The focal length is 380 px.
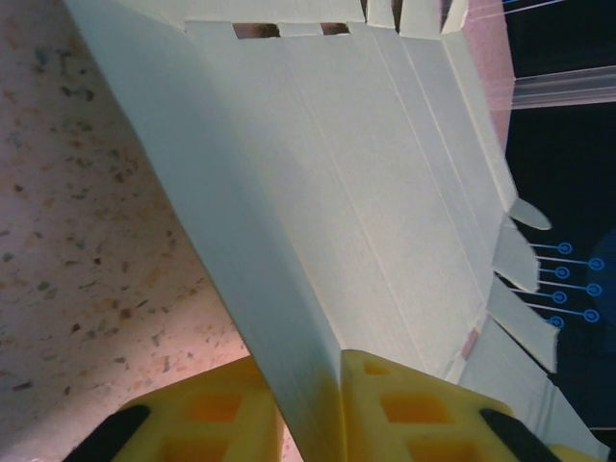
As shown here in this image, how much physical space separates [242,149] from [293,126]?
0.098ft

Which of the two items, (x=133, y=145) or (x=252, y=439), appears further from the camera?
(x=133, y=145)

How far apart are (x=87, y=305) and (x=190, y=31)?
0.077 meters

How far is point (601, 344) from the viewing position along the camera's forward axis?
1.660ft

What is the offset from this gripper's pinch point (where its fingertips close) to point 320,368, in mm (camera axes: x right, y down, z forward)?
(2, 0, 1)

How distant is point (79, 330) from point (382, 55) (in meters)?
0.177

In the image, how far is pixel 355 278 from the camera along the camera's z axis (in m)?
0.153

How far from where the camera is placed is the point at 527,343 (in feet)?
0.860

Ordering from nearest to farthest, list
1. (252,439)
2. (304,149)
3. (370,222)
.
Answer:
(252,439) → (304,149) → (370,222)

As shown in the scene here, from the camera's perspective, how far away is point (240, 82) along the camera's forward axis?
0.117 meters

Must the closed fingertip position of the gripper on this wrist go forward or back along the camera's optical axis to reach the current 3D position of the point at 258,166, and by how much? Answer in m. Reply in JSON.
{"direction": "forward", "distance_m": 0.027}

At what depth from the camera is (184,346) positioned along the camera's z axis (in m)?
0.110

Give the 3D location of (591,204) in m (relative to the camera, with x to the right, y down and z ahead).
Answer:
(0.420, -0.038, 0.549)

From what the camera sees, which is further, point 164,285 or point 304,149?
point 304,149

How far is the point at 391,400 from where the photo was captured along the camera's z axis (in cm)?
6.9

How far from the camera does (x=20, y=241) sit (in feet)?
0.245

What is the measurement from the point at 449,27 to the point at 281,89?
0.190 metres

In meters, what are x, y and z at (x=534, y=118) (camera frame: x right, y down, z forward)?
(0.378, -0.186, 0.619)

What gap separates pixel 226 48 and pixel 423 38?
16.0 centimetres

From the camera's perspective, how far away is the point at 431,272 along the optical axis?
0.674 feet

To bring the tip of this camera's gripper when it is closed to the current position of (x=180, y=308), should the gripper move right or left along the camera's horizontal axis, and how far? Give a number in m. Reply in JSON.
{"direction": "left", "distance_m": 0.038}

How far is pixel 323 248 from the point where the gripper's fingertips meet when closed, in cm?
5.5

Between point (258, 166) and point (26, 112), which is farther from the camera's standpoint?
point (258, 166)

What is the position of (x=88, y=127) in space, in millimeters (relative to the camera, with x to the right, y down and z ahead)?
(-49, -23, 83)

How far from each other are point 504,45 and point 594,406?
493 mm

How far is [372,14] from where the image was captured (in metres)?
0.180

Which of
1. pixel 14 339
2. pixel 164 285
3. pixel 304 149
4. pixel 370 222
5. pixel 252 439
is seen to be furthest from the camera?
pixel 370 222
